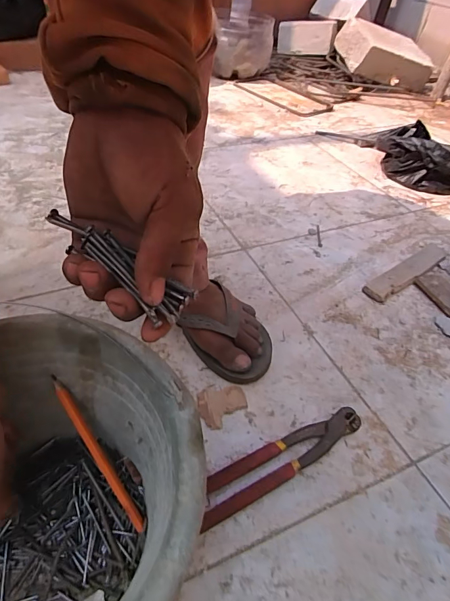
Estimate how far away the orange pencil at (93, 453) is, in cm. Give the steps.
Opposite edges: (51, 376), (143, 531)
Real size across the view ≈ 15.9 cm
Size in the image = sqrt((143 - 51)^2 + (531 - 376)^2) = 180 px
Focal length ≈ 380 px
Distance from the camera = focal length * real size / size in the image = 380 * 15.9 / 180 = 33.6 cm
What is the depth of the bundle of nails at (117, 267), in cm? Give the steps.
Opposite edges: (46, 218), (181, 313)
Real size across the view ≈ 9.9 cm
Size in the image = sqrt((181 - 46)^2 + (313 - 218)^2) = 165 px
Distance from the camera = focal length * real size / size in the image = 380 * 9.9 / 165 = 22.8 cm
